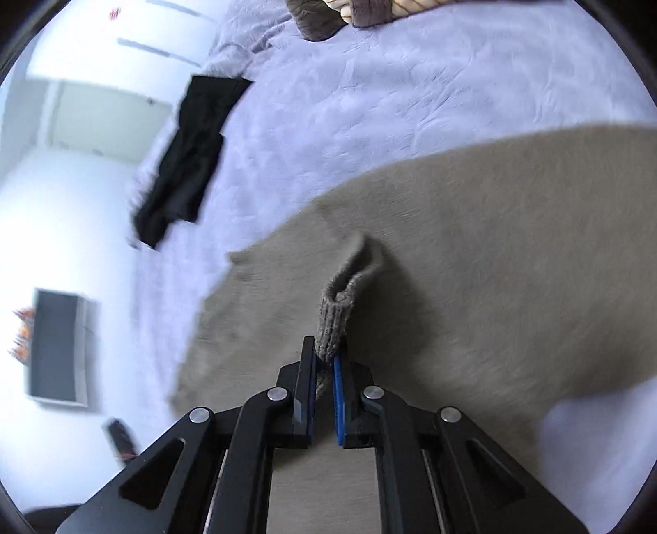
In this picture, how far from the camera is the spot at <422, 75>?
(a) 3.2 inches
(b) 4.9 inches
(b)
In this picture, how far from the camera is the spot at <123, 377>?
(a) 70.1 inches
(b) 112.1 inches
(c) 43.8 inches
(c)
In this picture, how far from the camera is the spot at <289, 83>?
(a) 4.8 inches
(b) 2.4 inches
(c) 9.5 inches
(c)
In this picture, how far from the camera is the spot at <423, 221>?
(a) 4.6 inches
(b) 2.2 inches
(a)
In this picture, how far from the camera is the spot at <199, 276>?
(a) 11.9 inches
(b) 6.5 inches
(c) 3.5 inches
(a)
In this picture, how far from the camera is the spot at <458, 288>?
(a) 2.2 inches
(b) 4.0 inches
(b)
